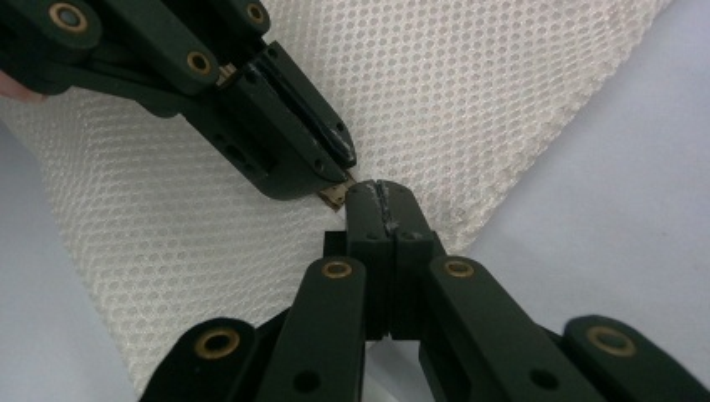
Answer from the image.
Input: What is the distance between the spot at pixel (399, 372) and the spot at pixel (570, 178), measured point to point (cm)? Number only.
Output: 7.6
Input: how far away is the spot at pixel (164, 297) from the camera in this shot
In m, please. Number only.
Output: 0.099
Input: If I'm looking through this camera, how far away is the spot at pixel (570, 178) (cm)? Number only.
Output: 10.9
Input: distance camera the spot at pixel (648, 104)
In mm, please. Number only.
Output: 112
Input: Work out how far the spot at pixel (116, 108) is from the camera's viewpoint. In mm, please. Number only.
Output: 120
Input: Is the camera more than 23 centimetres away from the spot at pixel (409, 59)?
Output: nope
